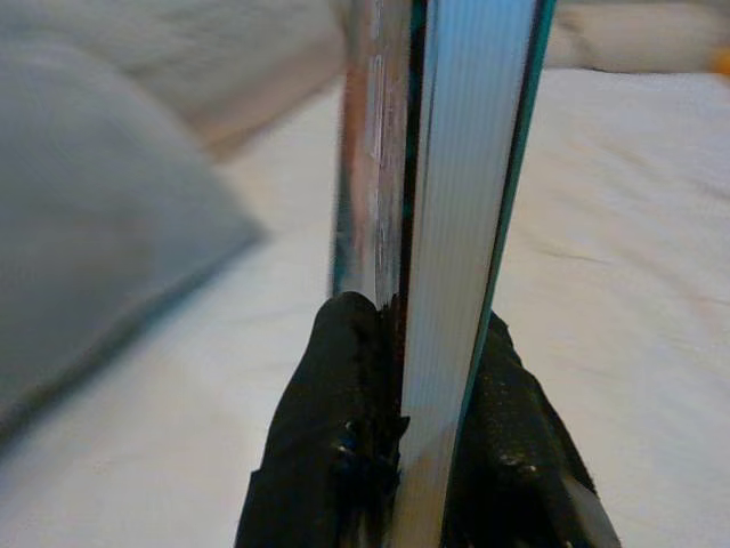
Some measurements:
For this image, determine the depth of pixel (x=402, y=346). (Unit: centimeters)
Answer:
Around 6.1 cm
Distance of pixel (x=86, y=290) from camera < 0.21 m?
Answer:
No
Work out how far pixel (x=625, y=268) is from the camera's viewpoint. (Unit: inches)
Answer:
Around 17.2 in
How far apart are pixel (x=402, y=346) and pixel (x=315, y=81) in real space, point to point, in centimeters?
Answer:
Around 85.3 cm
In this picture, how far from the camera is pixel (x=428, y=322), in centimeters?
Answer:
Around 6.0 cm
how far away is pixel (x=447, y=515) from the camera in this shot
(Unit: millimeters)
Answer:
Around 67 mm
